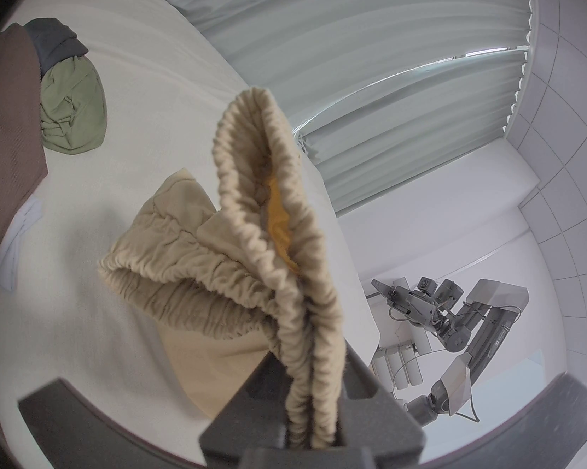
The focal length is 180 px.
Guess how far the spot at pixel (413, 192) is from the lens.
Around 1.909m.

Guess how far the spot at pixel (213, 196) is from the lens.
Around 0.294m.

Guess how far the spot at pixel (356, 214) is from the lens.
Around 2.205m.

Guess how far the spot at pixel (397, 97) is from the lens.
Around 1.009m.

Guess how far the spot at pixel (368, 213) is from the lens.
Around 2.140m.

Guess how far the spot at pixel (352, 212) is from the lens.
Around 2.235m.

